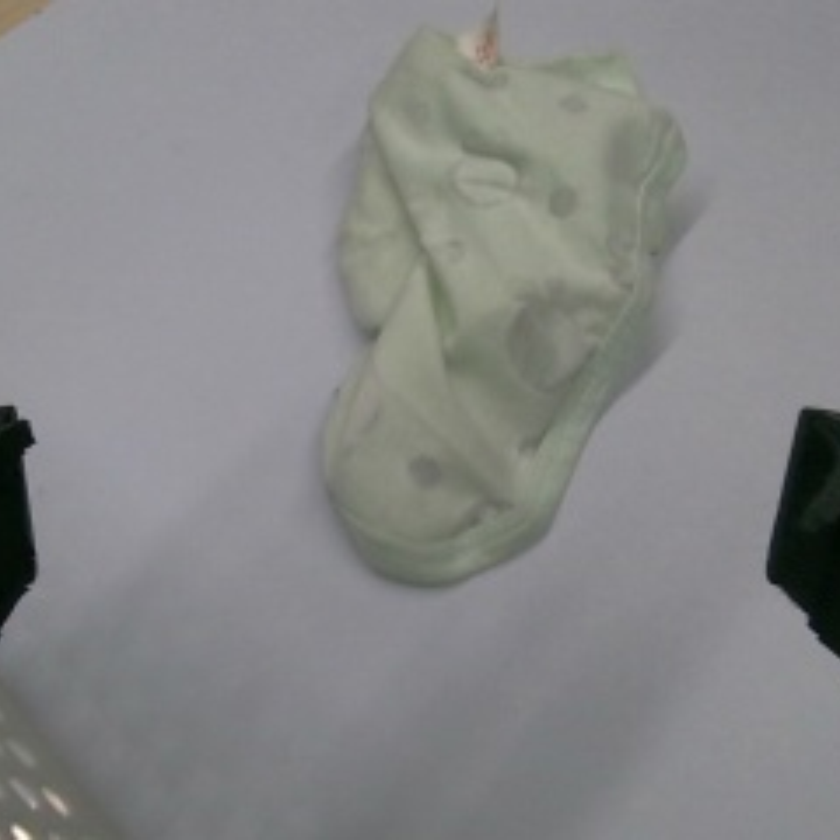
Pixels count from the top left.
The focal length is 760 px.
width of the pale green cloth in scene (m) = 0.088
